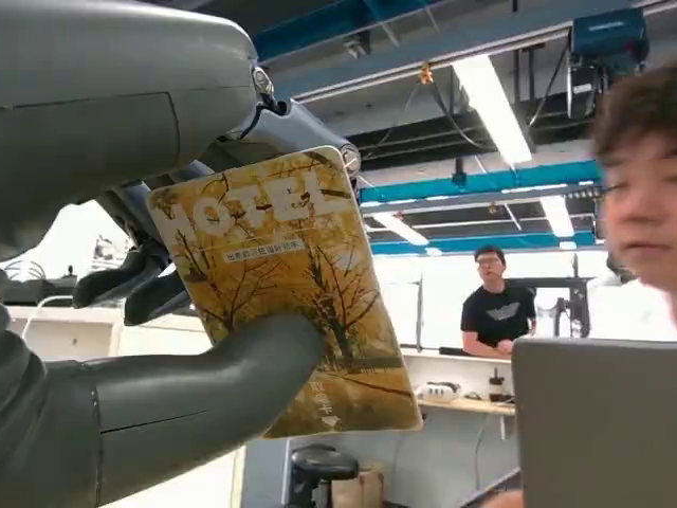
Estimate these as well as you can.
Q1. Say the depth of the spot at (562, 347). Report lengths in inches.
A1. approx. 6.1 in

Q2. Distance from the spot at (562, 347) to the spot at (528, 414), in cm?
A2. approx. 2.6 cm

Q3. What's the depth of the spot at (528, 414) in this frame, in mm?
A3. approx. 158 mm

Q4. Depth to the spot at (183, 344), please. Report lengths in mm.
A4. approx. 518 mm

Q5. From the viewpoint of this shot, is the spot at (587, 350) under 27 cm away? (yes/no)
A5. yes

